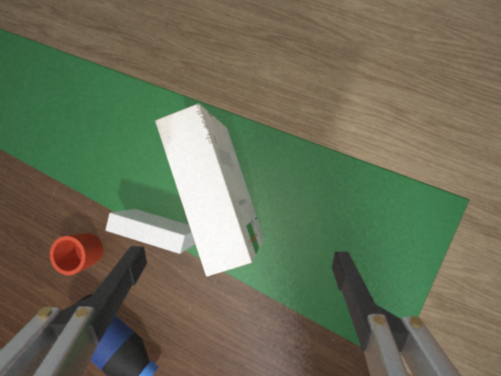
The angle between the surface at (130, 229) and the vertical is 90 degrees.
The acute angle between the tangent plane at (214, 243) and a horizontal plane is 0 degrees.
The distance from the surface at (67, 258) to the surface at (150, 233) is 149 mm.
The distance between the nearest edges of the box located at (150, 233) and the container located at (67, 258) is 49 mm.
